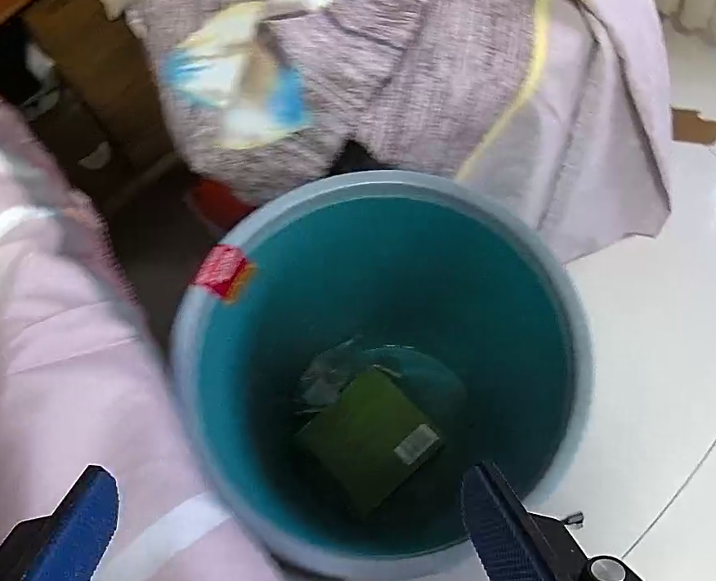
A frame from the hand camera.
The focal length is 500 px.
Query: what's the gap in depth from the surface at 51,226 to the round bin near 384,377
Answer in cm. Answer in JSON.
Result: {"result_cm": 20.4}
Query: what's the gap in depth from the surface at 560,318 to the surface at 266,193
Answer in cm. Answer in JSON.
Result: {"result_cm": 7.0}
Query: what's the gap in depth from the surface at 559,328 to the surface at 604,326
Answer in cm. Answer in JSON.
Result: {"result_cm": 43.7}
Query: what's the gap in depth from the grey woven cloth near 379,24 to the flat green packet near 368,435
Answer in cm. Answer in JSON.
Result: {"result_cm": 13.3}
